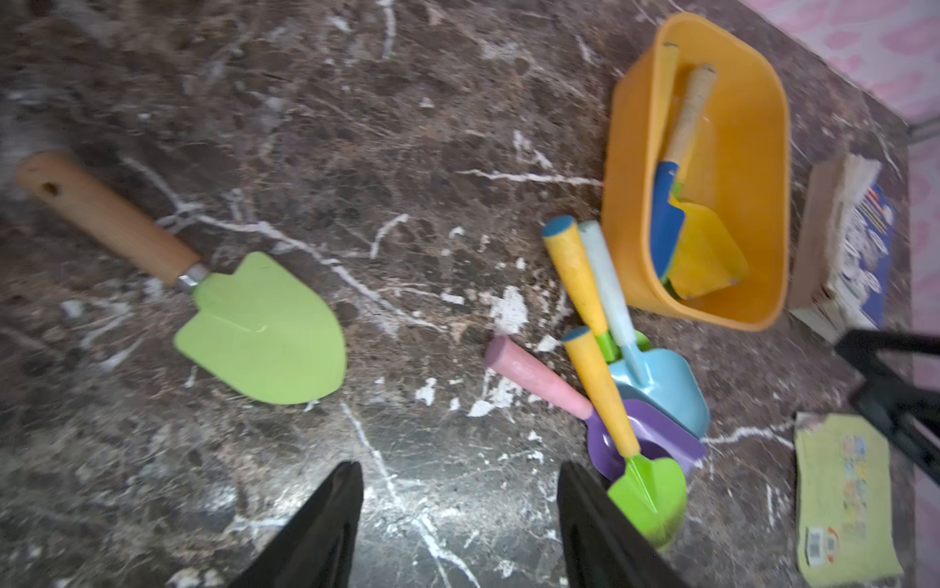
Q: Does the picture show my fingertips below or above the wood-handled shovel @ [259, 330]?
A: below
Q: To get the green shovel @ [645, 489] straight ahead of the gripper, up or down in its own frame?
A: down
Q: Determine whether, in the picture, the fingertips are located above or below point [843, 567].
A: above
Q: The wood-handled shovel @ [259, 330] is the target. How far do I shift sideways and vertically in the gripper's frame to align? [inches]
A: 5.1 in left / 1.1 in down
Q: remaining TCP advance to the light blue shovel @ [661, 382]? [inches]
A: 6.2 in
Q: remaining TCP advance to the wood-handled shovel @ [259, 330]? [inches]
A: 4.6 in
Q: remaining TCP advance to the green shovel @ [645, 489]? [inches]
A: 4.3 in
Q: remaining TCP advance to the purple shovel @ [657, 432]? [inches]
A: 5.5 in
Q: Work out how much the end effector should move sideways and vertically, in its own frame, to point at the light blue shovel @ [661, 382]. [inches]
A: 6.9 in right / 4.1 in down
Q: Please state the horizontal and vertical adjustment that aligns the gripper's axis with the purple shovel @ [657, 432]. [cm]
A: 17.0 cm right / 14.0 cm down
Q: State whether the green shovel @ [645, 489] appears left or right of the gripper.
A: right
